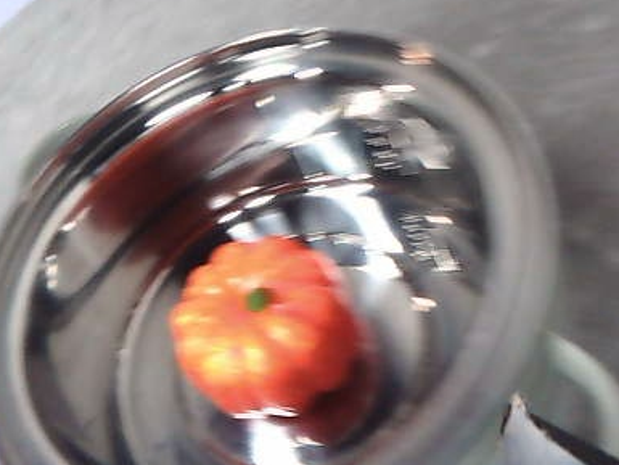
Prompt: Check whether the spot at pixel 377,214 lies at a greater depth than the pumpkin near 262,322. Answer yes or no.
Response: Yes.

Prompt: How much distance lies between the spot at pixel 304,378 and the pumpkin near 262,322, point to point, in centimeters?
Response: Best guess: 2.9 centimeters.

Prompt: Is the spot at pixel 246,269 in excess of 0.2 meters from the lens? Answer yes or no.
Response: Yes.

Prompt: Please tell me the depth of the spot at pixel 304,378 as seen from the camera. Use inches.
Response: It's roughly 11.7 inches from the lens.

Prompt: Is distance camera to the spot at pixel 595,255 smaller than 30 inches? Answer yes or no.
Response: Yes.

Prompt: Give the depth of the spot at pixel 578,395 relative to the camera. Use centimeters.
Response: Somewhere near 23.7 centimeters.

